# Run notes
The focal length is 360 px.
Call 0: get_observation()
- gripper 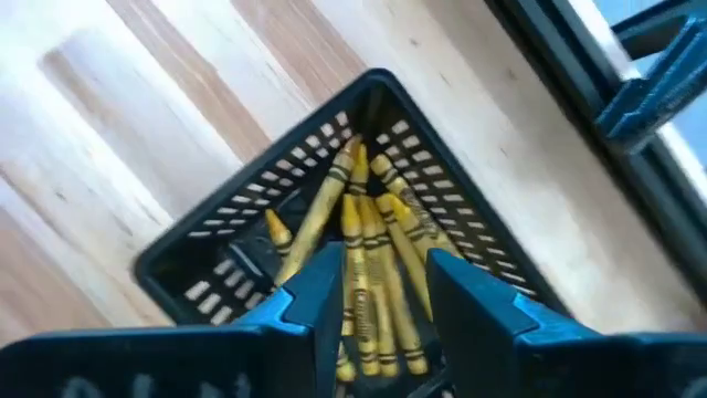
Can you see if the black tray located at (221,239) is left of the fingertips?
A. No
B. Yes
B. Yes
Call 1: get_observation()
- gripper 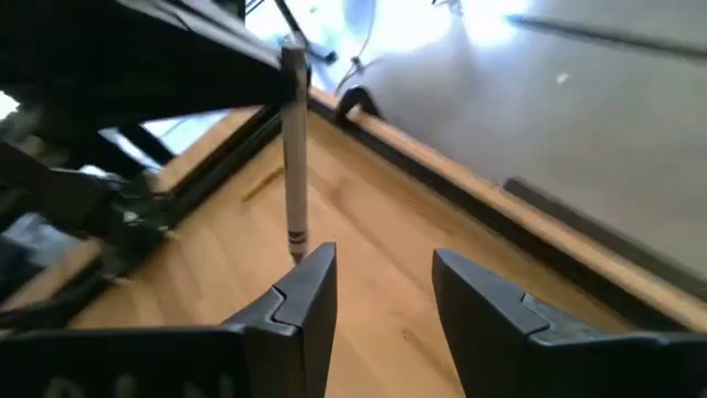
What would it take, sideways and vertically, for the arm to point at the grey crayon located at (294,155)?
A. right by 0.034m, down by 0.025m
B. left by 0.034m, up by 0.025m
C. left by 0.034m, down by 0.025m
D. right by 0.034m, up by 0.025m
B. left by 0.034m, up by 0.025m
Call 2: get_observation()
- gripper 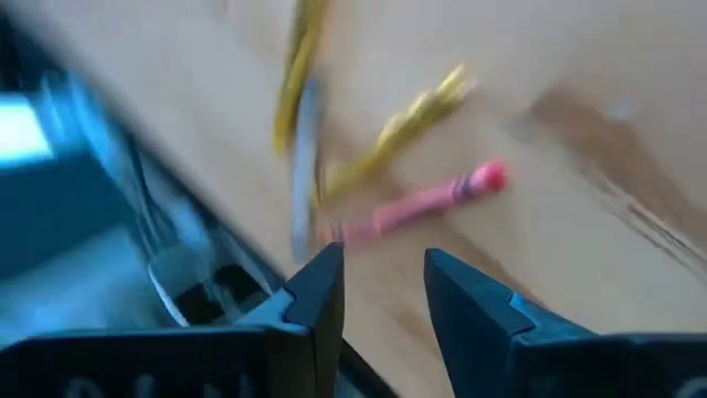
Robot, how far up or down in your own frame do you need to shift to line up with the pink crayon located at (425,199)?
up by 0.008m
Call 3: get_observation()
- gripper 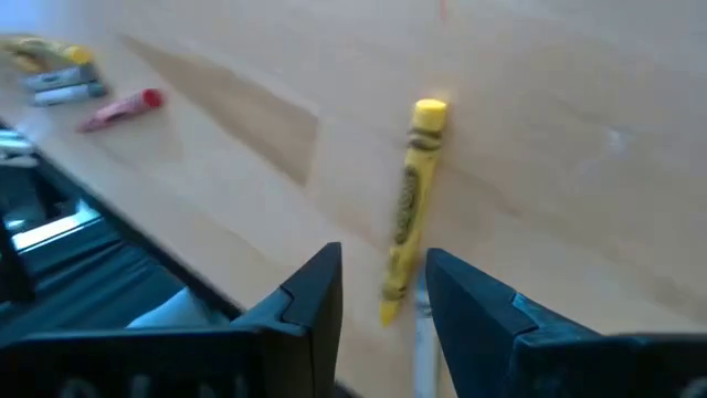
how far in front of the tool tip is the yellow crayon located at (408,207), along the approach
0.014m
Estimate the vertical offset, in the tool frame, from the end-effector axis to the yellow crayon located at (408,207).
up by 0.012m
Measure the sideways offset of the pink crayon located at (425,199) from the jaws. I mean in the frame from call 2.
right by 0.014m
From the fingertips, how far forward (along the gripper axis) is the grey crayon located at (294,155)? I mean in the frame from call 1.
0.031m
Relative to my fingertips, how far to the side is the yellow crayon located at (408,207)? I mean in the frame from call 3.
right by 0.005m
